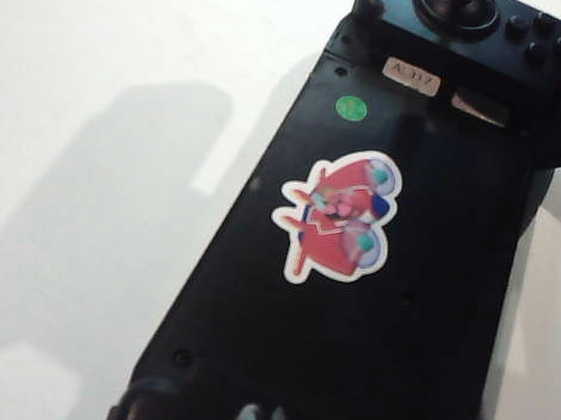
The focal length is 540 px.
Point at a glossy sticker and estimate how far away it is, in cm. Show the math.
Pixel: (338, 216)
Edges: (272, 219), (393, 216)
Apparent span = sqrt((393 - 272)^2 + (219 - 216)^2) = 121 px
Physical span: about 3.5 cm
Depth = focal length * physical span / apparent span = 540 * 3.5 / 121 = 15.6 cm
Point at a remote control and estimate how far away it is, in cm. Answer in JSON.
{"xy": [401, 323], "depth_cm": 14.1}
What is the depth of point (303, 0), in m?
0.225
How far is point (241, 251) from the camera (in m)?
0.142
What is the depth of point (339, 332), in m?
0.136
